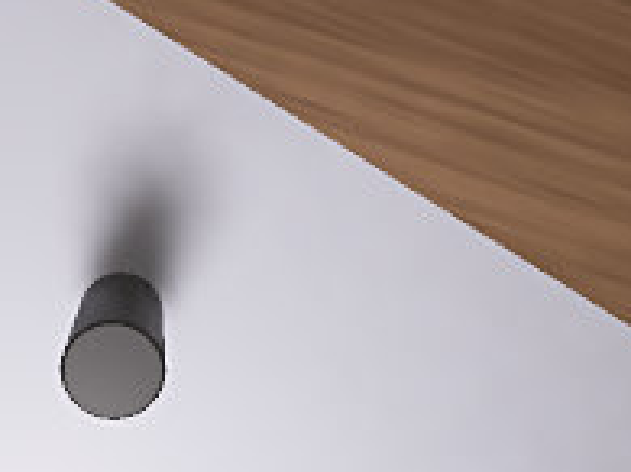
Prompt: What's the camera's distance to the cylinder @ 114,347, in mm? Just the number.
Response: 200

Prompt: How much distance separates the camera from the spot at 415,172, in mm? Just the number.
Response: 273

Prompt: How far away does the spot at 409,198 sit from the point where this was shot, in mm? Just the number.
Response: 273

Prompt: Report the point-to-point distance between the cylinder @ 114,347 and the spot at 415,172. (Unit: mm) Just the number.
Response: 117

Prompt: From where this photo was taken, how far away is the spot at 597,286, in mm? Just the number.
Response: 291

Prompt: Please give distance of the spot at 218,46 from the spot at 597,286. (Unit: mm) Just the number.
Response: 145

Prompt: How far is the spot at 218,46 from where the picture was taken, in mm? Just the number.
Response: 255

